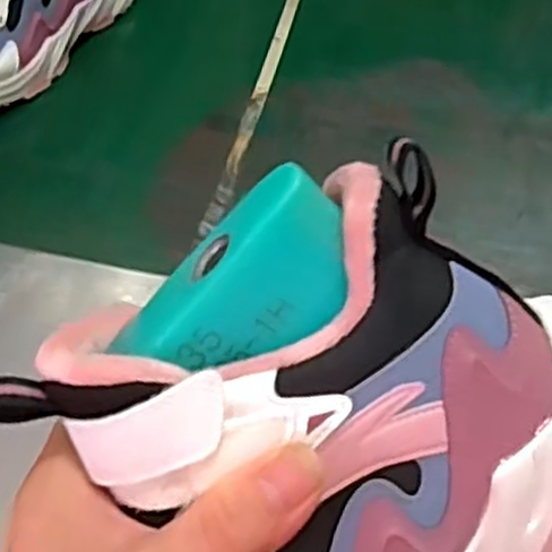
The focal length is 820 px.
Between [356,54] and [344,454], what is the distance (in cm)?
51.6

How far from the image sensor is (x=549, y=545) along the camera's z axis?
25.1 centimetres

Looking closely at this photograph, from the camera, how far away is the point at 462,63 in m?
0.652

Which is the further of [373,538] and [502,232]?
[502,232]

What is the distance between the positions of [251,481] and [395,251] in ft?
0.242

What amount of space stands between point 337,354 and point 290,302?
1.9 cm

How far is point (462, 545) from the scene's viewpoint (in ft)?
0.807

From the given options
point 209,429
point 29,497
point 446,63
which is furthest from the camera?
point 446,63

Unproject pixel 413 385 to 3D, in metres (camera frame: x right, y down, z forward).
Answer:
(0.038, 0.030, 0.236)

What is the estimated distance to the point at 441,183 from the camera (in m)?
0.567

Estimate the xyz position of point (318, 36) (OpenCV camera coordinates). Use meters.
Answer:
(0.038, -0.214, 0.719)

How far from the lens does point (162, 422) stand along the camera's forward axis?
0.744 feet

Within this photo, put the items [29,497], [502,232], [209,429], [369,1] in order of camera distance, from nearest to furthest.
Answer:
[209,429]
[29,497]
[502,232]
[369,1]

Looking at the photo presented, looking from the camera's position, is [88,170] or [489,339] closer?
[489,339]

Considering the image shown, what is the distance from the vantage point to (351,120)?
2.000 feet

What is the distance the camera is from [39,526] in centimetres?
24.8

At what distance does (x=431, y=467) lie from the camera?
242mm

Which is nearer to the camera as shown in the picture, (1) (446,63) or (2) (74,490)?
(2) (74,490)

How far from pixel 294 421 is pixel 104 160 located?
21.12 inches

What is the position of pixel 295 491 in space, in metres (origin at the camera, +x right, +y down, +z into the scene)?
(0.005, 0.056, 0.227)

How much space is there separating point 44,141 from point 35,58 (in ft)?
0.228

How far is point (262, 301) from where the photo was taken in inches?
9.24

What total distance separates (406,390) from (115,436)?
81 mm
